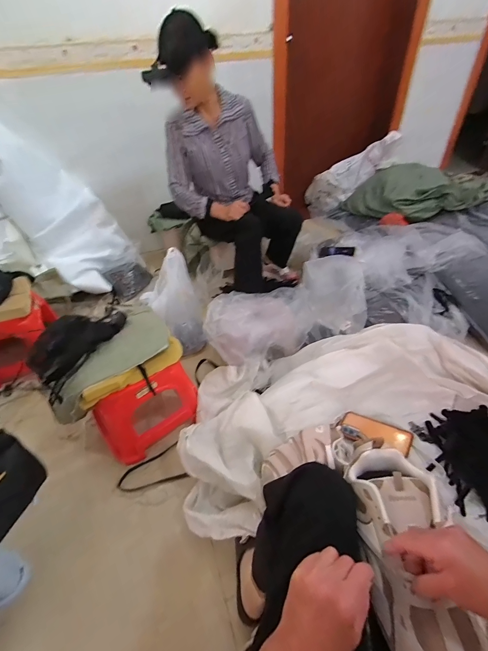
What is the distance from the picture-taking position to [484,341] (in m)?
1.128

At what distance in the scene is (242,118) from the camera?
1.169 metres

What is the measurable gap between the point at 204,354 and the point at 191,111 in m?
0.917

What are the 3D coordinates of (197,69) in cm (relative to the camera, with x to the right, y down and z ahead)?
(-15.4, -84.8, 99.1)

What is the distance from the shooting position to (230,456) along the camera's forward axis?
759 mm

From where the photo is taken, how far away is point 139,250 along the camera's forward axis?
1.794 m

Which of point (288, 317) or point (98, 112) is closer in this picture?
point (288, 317)

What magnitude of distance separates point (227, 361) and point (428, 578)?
2.513 feet

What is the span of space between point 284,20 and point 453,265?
1.443 m

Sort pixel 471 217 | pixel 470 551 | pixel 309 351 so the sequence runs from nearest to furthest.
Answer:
1. pixel 470 551
2. pixel 309 351
3. pixel 471 217

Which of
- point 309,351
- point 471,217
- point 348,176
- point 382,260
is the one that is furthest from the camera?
point 348,176

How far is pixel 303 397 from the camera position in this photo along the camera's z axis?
765 millimetres

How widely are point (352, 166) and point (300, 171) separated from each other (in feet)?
1.587

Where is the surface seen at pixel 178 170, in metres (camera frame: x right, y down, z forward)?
(-0.270, -0.630, 1.214)

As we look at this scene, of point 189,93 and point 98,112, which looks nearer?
point 189,93

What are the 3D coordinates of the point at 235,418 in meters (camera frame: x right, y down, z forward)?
(-0.023, 0.245, 0.774)

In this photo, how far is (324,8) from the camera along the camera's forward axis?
71.31 inches

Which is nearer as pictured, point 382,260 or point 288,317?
point 288,317

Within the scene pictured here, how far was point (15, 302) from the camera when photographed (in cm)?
105.8

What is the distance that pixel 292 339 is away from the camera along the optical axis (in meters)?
1.053

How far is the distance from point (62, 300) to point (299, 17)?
2.234 metres

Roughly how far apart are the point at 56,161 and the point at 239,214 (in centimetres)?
104.2

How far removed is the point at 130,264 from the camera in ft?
5.178
